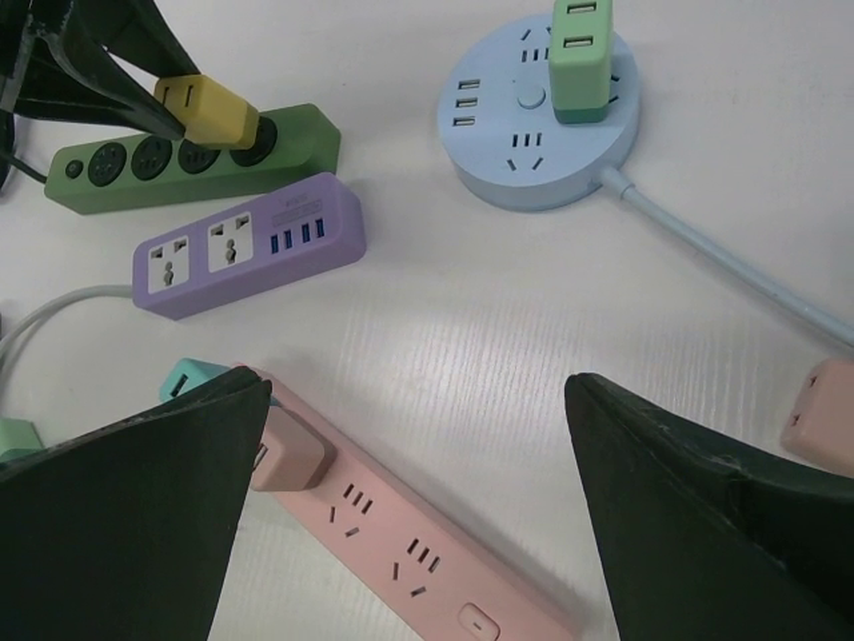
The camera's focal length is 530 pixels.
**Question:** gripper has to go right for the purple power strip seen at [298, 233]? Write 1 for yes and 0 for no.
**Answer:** 0

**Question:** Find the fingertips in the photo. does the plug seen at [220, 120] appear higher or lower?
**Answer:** higher

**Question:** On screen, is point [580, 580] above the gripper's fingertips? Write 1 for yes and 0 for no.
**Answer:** 0

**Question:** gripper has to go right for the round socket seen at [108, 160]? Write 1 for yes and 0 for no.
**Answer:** 0

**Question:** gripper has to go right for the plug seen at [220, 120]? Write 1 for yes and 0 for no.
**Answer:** 0

